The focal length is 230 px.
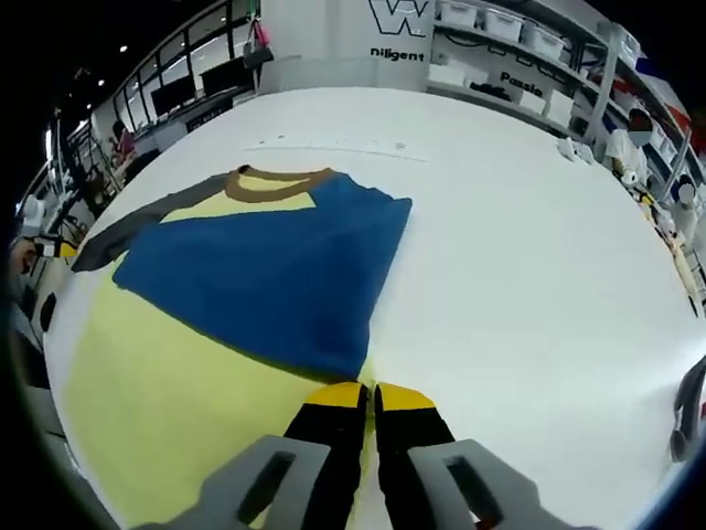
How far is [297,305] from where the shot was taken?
13.4 centimetres

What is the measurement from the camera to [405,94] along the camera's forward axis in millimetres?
574

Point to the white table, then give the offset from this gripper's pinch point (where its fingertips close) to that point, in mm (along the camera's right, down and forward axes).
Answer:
[519,254], offset (127, -75, 51)

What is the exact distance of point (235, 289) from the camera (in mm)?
140

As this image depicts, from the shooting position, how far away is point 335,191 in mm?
213

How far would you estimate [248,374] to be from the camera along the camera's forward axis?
12.0cm

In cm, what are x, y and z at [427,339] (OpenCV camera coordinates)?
(3.8, 3.9, 13.7)

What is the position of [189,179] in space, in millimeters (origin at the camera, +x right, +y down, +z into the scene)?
(-288, -158, 272)

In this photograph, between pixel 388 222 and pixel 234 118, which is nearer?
pixel 388 222

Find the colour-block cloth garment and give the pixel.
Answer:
(221,320)

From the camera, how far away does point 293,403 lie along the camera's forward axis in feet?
0.370

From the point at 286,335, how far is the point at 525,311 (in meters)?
0.168

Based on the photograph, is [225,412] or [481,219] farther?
[481,219]

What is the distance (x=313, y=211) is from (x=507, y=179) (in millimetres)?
263

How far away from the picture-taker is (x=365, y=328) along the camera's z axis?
12.6cm

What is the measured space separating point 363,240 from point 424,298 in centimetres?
5.7

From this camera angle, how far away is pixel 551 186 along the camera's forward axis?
0.269 m

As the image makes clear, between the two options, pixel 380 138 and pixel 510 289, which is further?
pixel 380 138

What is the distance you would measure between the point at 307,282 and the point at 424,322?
0.256 feet
